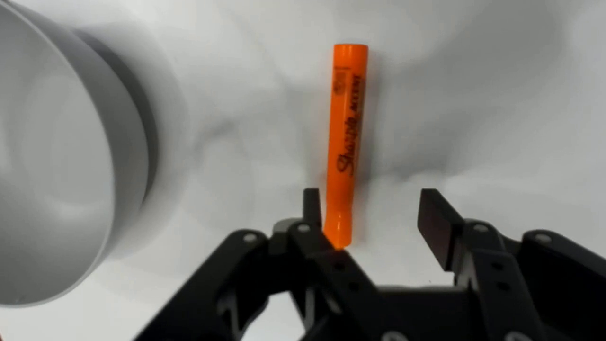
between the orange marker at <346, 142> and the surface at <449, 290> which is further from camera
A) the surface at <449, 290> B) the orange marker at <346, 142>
B)

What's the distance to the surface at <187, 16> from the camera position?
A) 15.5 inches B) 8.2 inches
B)

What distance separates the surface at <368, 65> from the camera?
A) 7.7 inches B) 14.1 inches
A)

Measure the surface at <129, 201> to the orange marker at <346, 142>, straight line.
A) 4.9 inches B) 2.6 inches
A)

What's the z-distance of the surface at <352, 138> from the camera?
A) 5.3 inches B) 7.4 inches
B)

